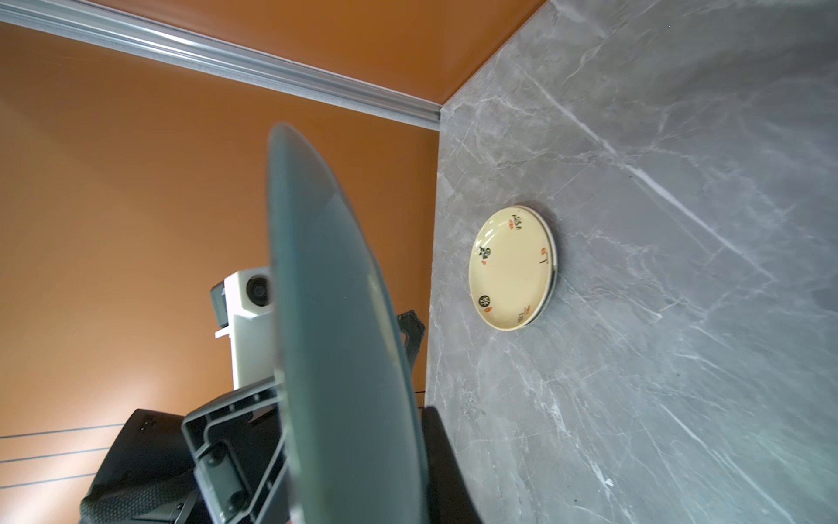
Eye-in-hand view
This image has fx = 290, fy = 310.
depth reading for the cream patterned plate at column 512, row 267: 402mm.
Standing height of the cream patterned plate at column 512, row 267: 20mm.
